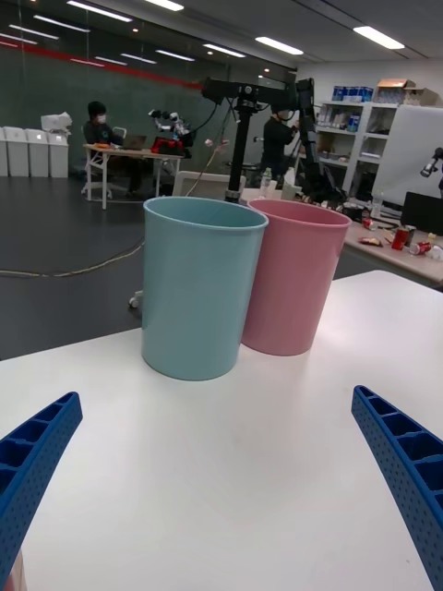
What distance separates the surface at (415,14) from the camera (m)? 4.774
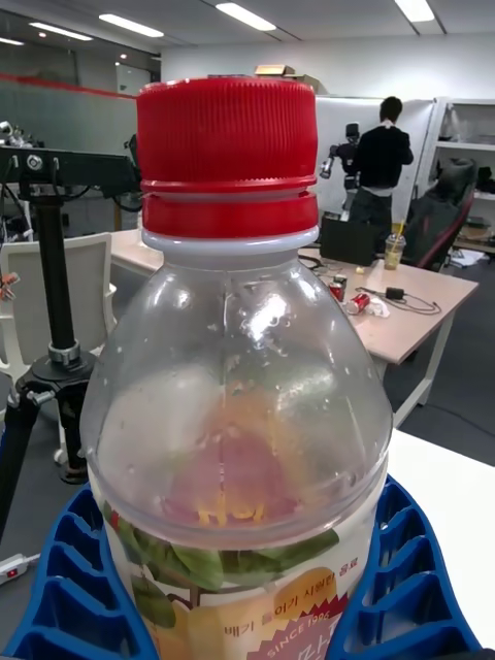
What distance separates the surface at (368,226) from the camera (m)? 1.980
